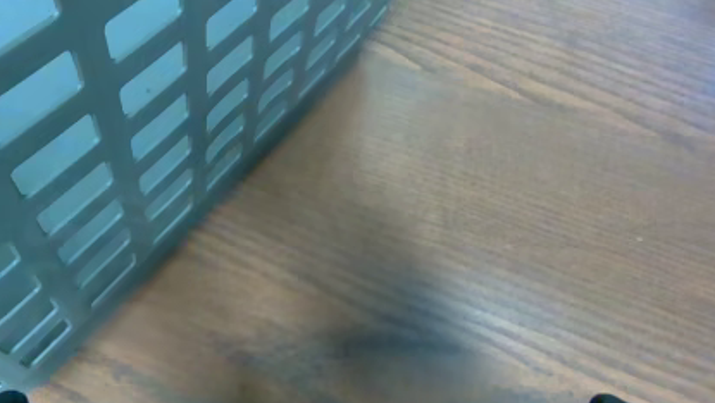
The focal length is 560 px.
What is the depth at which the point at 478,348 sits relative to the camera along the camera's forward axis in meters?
0.28

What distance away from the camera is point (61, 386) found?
231 mm

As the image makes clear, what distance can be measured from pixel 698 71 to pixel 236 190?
0.33m

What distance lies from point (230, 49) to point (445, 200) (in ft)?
0.56

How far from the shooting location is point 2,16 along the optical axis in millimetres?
324

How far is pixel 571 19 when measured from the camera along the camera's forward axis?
42.5 centimetres

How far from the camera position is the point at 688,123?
1.261ft

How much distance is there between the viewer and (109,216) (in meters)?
0.20

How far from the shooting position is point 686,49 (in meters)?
0.42

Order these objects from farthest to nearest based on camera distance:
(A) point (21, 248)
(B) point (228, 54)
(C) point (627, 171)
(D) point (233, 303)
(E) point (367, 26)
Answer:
(C) point (627, 171) > (E) point (367, 26) > (D) point (233, 303) > (B) point (228, 54) > (A) point (21, 248)

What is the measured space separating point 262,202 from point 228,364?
0.09 meters

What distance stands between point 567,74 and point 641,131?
59mm

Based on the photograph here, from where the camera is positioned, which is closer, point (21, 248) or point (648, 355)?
point (21, 248)

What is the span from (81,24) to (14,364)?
13.3 cm

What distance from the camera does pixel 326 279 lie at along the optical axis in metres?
0.28

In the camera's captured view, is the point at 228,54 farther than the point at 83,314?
No

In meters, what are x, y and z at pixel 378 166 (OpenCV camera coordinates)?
(0.011, -0.020, 0.325)

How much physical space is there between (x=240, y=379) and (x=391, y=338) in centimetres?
7.5

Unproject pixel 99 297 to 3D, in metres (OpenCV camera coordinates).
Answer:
(-0.106, 0.039, 0.218)

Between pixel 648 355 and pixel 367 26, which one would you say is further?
pixel 367 26

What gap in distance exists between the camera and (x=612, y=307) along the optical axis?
0.987 ft

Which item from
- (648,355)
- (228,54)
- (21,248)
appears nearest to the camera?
(21,248)

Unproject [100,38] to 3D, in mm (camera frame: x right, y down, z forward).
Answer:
(-61, -39, 129)
